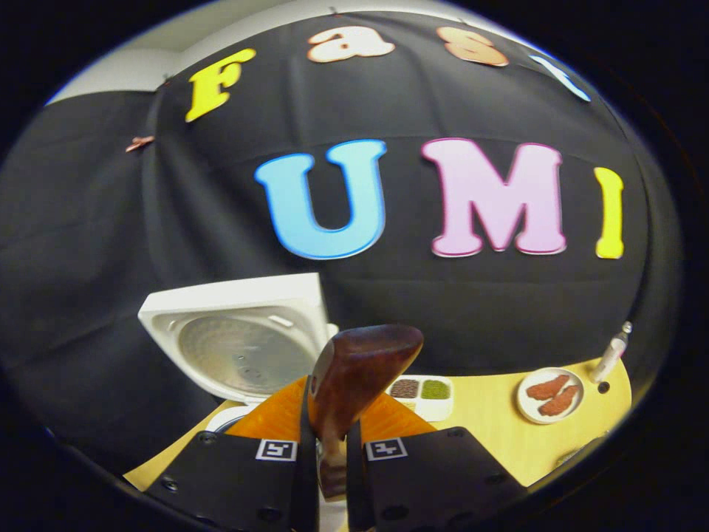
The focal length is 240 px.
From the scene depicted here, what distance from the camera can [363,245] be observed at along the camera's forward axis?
622mm

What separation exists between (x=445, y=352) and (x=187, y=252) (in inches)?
37.59

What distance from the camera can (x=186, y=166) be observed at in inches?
24.27

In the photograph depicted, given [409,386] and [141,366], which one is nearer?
[409,386]

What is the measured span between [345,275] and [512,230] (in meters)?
0.480

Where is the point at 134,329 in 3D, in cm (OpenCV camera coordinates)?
(-89.2, 29.3, 62.4)

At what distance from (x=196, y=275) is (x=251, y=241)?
0.298 m

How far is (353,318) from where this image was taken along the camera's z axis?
0.701 m

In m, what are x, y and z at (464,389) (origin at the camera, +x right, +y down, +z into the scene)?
(0.282, 0.336, 0.463)

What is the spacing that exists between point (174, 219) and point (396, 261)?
801 millimetres

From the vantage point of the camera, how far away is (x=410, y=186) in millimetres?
551

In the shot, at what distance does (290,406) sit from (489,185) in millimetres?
608

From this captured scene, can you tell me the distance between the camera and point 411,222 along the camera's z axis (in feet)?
1.894

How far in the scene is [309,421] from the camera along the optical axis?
8.4 cm

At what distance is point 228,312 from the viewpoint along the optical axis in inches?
8.39

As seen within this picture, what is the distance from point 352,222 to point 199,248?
0.553m

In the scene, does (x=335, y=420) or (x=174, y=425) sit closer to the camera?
(x=335, y=420)

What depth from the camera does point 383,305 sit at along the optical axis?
0.665 meters

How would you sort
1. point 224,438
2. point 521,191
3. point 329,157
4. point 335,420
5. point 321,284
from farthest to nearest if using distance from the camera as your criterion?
1. point 321,284
2. point 329,157
3. point 521,191
4. point 335,420
5. point 224,438

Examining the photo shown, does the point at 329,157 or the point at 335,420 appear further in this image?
the point at 329,157

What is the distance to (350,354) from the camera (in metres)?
0.070

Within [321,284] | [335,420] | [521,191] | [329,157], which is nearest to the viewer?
[335,420]

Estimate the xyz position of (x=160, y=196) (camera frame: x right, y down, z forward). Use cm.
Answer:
(-74.0, -31.8, 65.5)
